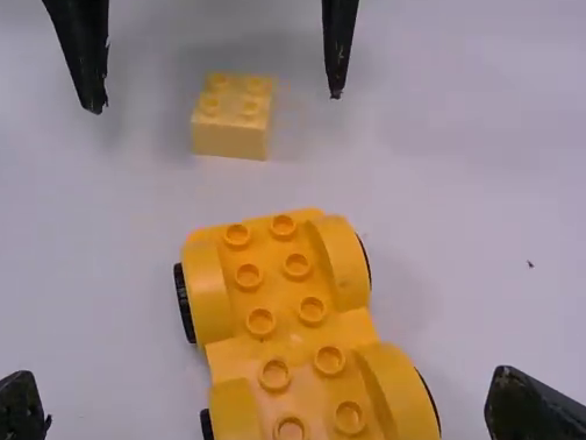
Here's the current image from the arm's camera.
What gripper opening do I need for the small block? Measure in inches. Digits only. 1.3
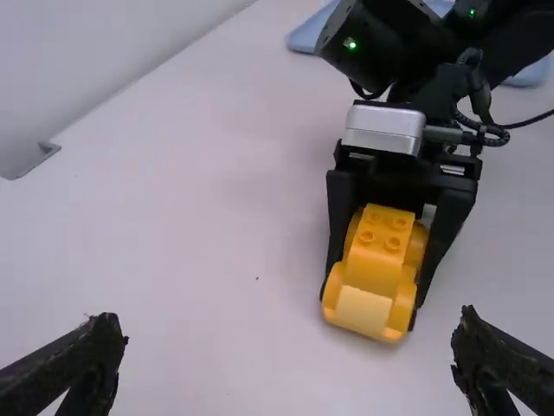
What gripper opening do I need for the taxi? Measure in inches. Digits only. 2.0
